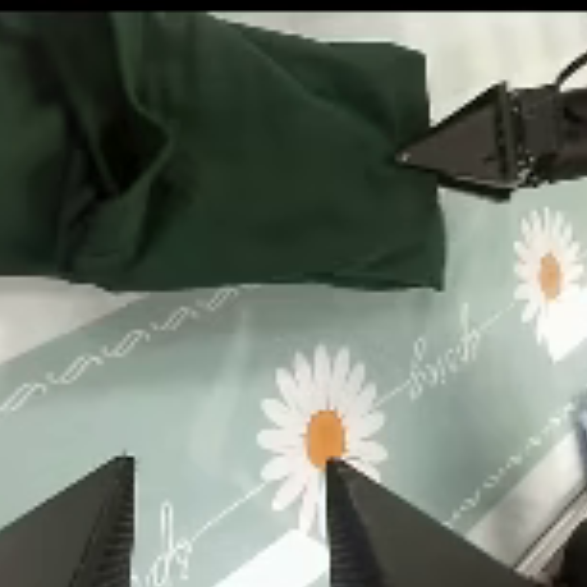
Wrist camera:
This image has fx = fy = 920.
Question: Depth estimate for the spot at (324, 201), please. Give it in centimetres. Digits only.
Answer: 53.8

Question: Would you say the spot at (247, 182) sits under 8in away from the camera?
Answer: no

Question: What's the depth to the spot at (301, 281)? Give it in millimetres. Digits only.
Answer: 575

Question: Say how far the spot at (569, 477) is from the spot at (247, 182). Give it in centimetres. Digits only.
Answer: 45.1

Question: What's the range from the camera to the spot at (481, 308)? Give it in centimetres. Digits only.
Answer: 72.0

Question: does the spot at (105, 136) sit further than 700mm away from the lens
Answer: no

